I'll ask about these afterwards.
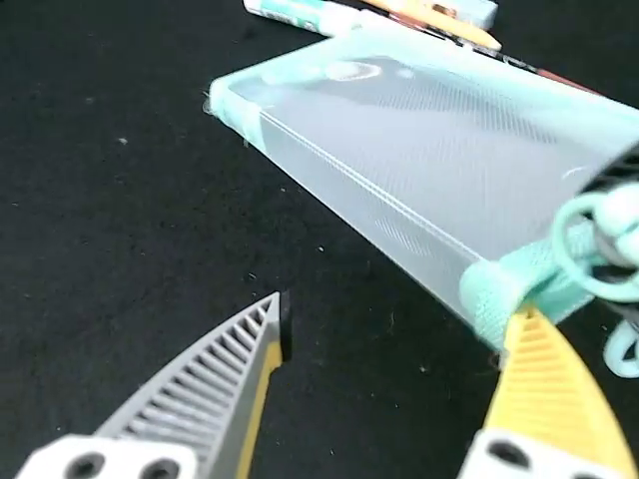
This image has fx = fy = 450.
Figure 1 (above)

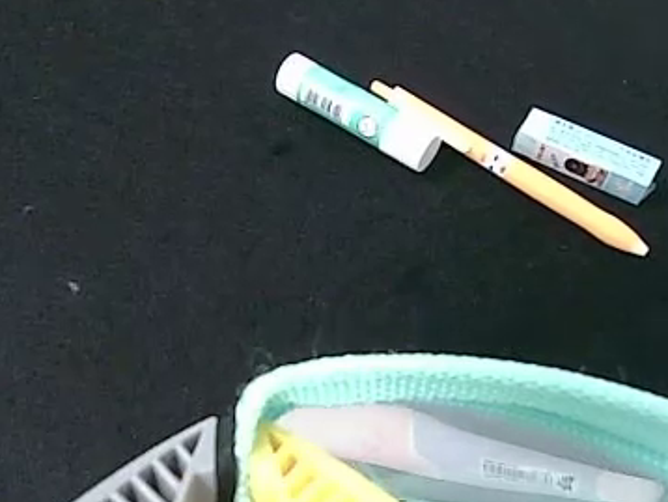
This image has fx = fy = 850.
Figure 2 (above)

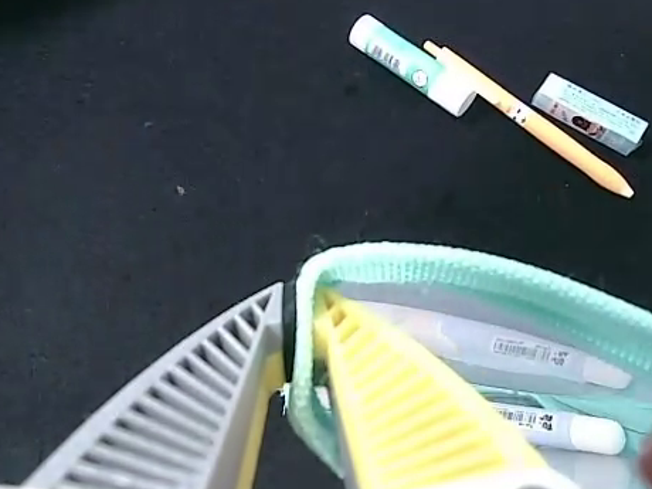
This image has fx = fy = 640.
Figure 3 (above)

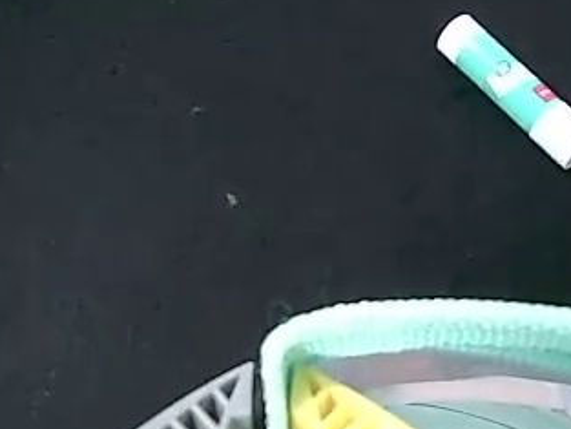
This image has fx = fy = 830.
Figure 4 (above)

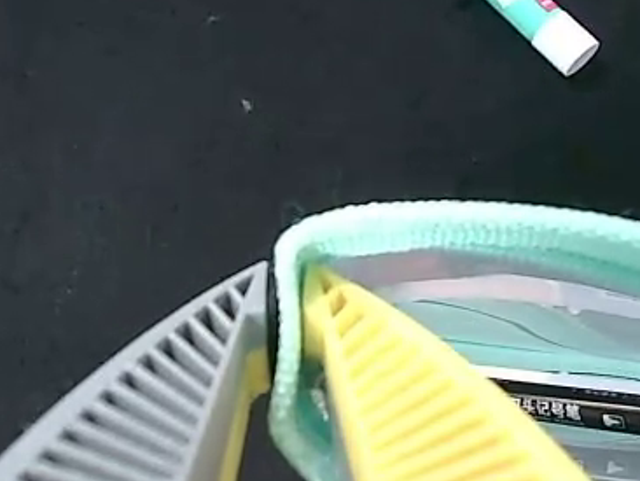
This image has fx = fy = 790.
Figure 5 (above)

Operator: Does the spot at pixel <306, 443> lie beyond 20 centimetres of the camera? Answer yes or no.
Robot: no
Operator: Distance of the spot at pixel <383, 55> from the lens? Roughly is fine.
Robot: approximately 29 centimetres
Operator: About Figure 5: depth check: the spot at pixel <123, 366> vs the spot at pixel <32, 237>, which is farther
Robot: the spot at pixel <32, 237>
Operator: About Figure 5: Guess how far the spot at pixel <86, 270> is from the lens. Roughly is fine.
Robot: approximately 29 centimetres
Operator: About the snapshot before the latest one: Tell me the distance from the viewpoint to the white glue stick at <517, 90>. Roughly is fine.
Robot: approximately 30 centimetres
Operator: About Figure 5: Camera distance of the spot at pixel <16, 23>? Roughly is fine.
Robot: approximately 30 centimetres
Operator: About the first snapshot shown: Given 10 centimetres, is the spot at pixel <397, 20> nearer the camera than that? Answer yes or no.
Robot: no
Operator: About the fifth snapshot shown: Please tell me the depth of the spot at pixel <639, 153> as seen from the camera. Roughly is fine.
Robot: approximately 29 centimetres
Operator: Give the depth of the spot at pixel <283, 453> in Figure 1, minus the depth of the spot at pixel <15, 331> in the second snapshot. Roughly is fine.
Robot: -10 centimetres
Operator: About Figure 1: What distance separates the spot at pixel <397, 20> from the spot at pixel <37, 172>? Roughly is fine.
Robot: approximately 27 centimetres
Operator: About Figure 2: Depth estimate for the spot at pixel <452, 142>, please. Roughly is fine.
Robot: approximately 33 centimetres
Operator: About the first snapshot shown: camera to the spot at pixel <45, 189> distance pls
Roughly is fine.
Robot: approximately 29 centimetres
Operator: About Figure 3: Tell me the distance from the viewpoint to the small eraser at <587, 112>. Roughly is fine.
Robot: approximately 29 centimetres
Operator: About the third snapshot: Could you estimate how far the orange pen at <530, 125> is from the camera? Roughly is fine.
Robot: approximately 30 centimetres
